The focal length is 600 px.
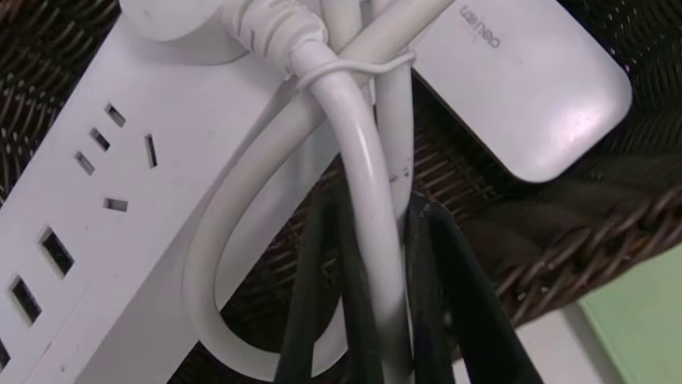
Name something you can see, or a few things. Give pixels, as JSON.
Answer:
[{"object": "long white power strip", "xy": [84, 260]}]

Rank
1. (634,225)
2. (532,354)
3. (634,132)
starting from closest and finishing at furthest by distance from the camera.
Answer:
(634,225) → (634,132) → (532,354)

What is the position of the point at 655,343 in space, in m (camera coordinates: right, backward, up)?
(0.139, -0.262, -0.067)

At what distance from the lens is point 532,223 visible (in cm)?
22.3

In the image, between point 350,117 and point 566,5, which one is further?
point 566,5

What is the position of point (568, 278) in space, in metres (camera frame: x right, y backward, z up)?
(0.070, -0.185, -0.027)

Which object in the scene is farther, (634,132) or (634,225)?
(634,132)

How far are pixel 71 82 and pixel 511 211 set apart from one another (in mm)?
206

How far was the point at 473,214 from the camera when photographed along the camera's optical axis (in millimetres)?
278

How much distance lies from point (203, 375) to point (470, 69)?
0.176 meters

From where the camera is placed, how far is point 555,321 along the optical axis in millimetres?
276

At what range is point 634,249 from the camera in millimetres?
183

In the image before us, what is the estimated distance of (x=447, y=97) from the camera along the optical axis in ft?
0.838

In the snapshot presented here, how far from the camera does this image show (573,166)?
0.254 metres

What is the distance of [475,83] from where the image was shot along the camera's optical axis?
253 mm

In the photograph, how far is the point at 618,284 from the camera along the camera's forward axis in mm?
270

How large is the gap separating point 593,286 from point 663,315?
0.351 feet

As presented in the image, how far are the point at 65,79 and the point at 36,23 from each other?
0.033 m
